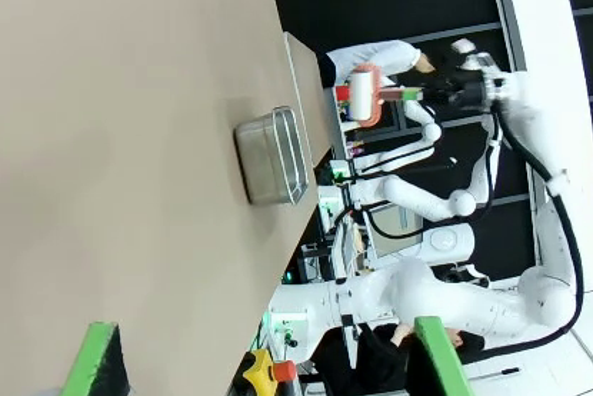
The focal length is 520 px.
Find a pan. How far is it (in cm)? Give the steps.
Pixel: (272, 155)
Edges: (260, 116), (284, 203)
Apparent span = √((284 - 260)² + (203 - 116)²) = 90 px
Real span ≈ 11.0 cm
Distance from the camera = focal length · real span / apparent span = 520 · 11.0 / 90 = 63.6 cm
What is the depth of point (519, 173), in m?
4.746
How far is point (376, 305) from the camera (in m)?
1.133
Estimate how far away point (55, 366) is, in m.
0.246
